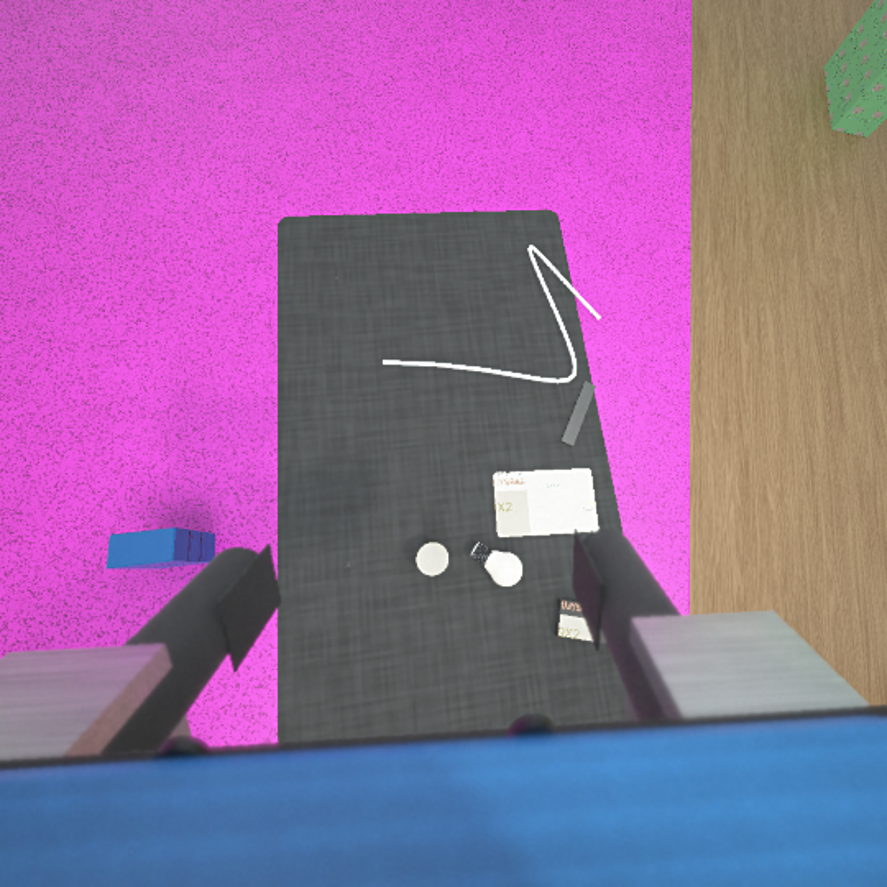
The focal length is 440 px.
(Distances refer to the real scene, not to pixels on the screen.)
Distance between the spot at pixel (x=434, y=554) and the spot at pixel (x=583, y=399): 19.1 cm
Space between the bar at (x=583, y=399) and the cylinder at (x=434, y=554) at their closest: 13.6 cm
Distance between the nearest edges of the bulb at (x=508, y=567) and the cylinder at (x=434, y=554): 1.6 cm
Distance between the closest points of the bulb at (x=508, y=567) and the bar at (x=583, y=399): 10.7 cm
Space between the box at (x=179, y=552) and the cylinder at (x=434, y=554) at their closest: 15.4 cm
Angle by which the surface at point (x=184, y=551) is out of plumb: 0°
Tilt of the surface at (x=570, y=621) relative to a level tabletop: 0°
